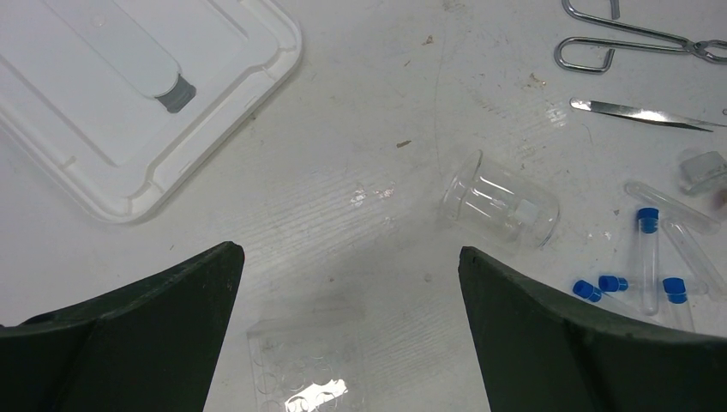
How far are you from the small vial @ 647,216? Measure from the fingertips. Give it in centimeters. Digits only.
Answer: 28
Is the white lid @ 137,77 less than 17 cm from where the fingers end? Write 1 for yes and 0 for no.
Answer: 0
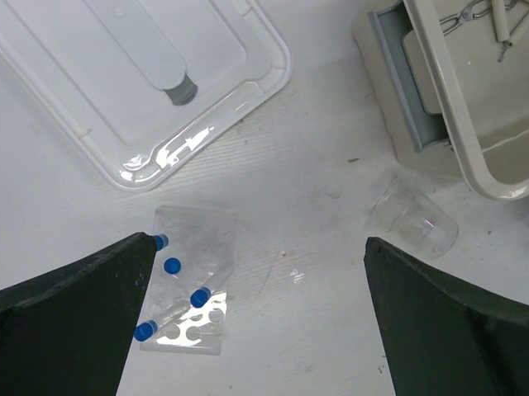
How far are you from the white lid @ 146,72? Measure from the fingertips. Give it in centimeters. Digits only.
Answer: 26
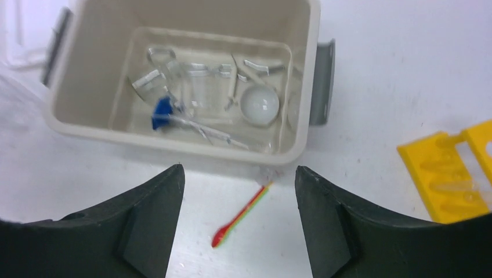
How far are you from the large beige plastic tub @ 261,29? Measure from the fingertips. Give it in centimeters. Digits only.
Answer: 29
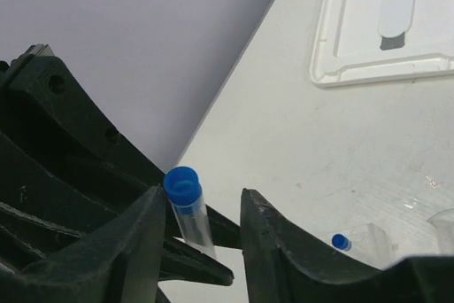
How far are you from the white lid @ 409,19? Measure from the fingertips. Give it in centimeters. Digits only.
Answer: 45
